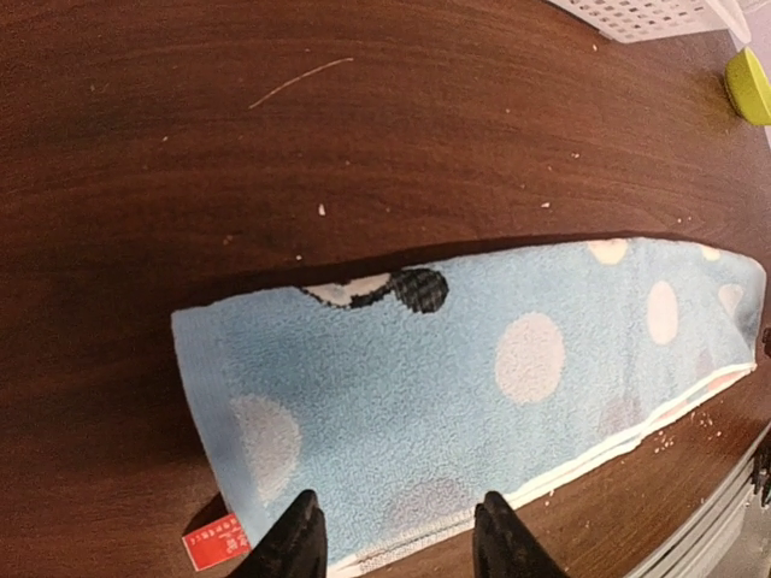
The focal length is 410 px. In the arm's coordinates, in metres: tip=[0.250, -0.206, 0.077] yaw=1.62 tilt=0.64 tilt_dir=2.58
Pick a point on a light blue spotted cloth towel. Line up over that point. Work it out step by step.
Light blue spotted cloth towel: at (407, 391)
Where the gripper would land: (340, 452)
Gap right in the picture ≈ 0.027 m
Gap up in the picture ≈ 0.023 m
Picture right, in the arm's axes = (cos(yaw), sin(yaw)) = (cos(1.62), sin(1.62)) = (-0.049, 0.999)
Picture up, in the arm's axes = (-sin(yaw), cos(yaw)) = (-0.999, -0.049)
Move = gap right × picture right + gap up × picture up = 0.027 × (-0.049, 0.999) + 0.023 × (-0.999, -0.049) = (-0.024, 0.026) m
Goal = tip + move = (0.250, -0.206) + (-0.024, 0.026) = (0.226, -0.180) m
Distance to move = √((-0.024)² + 0.026²) = 0.035 m
Lined up before the move (within 0.02 m)? 0.035 ≥ 0.02, so no
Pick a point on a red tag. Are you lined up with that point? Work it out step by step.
Red tag: at (221, 541)
Where the gripper would land: (340, 452)
Gap right in the picture ≈ -0.048 m
Gap up in the picture ≈ -0.035 m
Picture right, in the arm's axes = (cos(yaw), sin(yaw)) = (cos(1.62), sin(1.62)) = (-0.049, 0.999)
Picture up, in the arm's axes = (-sin(yaw), cos(yaw)) = (-0.999, -0.049)
Move = gap right × picture right + gap up × picture up = -0.048 × (-0.049, 0.999) + (-0.035) × (-0.999, -0.049) = (0.037, -0.046) m
Goal = tip + move = (0.250, -0.206) + (0.037, -0.046) = (0.287, -0.252) m
Distance to move = √(0.037² + (-0.046)²) = 0.059 m
Lined up (within 0.02 m)? 0.059 ≥ 0.02, so no
